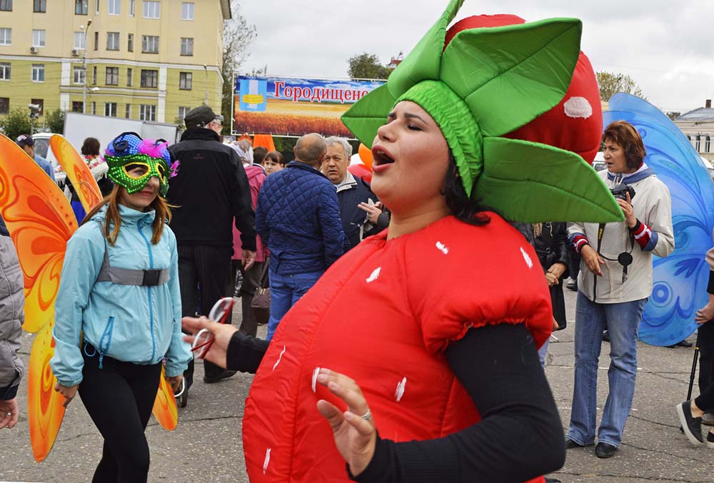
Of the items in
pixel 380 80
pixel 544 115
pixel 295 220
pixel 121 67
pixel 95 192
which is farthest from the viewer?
pixel 121 67

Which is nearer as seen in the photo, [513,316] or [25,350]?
[513,316]

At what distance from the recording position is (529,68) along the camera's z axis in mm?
1731

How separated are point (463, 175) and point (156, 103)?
250 feet

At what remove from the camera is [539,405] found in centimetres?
149

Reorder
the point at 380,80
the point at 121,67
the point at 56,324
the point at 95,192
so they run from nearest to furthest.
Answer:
the point at 56,324 < the point at 95,192 < the point at 380,80 < the point at 121,67

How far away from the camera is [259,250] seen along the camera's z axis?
757 centimetres

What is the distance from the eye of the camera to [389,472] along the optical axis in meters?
1.42

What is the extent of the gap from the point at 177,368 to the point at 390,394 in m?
2.44

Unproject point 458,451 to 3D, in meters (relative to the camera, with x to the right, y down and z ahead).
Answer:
(0.17, 0.36, 1.45)

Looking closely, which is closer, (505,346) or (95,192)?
(505,346)

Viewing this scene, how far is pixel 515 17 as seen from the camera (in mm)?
1938

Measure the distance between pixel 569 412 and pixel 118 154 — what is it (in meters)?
4.00

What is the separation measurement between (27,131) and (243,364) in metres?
52.0

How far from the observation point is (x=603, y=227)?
522 centimetres

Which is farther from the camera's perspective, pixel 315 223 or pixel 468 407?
pixel 315 223

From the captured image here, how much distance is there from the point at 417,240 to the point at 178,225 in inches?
186

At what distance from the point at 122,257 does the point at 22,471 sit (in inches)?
71.5

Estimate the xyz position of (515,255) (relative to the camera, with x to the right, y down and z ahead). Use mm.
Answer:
(313, 27, 1657)

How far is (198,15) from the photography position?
75.4m

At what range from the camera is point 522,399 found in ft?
4.84

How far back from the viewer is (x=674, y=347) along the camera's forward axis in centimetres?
902

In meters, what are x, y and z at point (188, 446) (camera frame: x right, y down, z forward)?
(-1.04, 1.27, 5.18)
